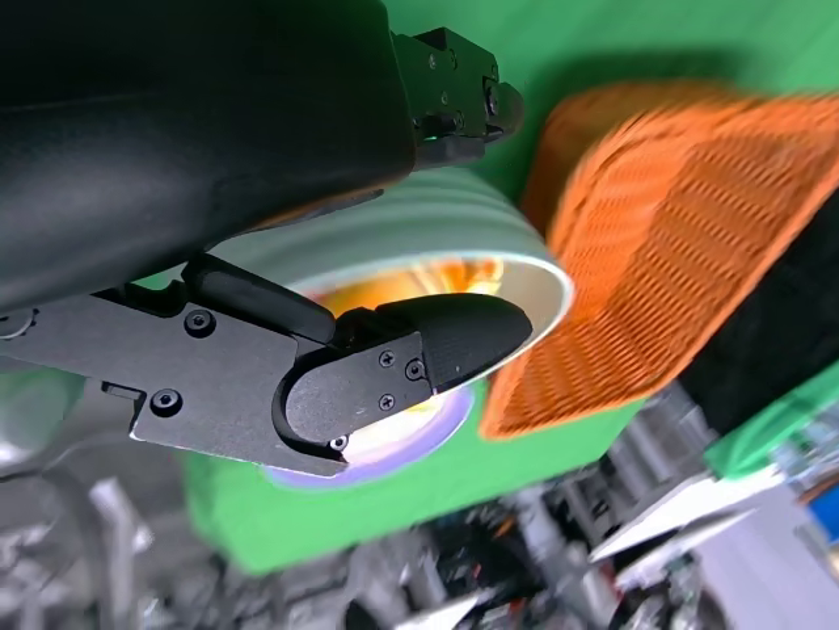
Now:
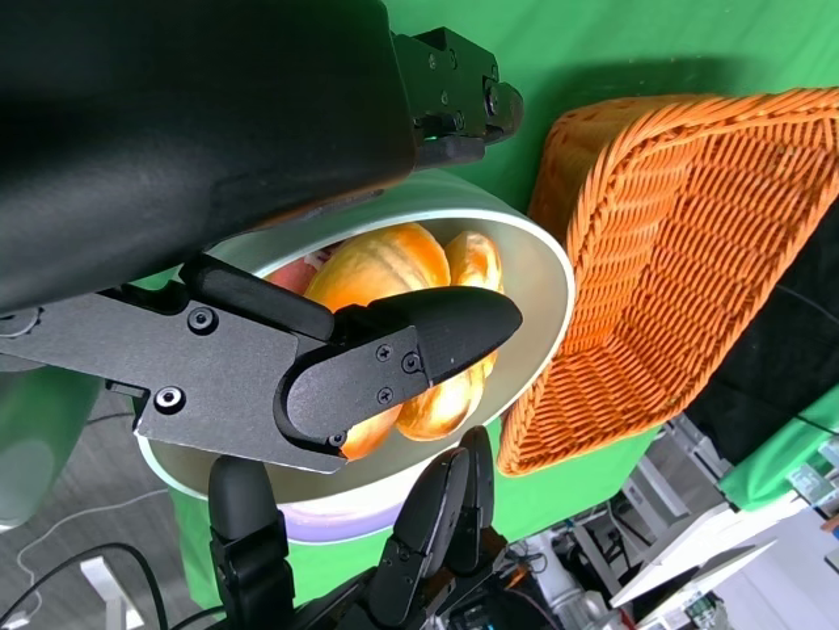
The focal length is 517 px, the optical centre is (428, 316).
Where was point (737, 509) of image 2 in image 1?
[718, 478]
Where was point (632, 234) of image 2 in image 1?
[623, 220]
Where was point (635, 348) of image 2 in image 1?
[622, 325]
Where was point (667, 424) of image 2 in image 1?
[658, 394]
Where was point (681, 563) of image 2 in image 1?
[660, 524]
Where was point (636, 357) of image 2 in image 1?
[623, 334]
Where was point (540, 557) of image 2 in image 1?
[528, 510]
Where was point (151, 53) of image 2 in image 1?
on the gripper
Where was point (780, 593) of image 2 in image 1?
[757, 556]
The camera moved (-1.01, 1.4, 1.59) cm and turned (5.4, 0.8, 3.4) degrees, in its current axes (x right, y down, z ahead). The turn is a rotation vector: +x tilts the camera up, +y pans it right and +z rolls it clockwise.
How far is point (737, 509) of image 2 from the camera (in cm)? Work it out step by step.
Same point in image 1: (718, 478)
Lens distortion: small
Corrected for the turn = (718, 478) rotated by (-5.4, -0.8, -3.4) degrees = (729, 514)
Parallax in x = 729 - 737 = -8 px, too small to triangulate
Depth by eye ≈ 98.8 cm
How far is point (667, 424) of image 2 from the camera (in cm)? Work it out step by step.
Same point in image 1: (658, 394)
Lens distortion: small
Corrected for the turn = (658, 394) rotated by (-5.4, -0.8, -3.4) degrees = (659, 430)
Parallax in x = 659 - 667 = -8 px, too small to triangulate
Depth by eye ≈ 110.7 cm
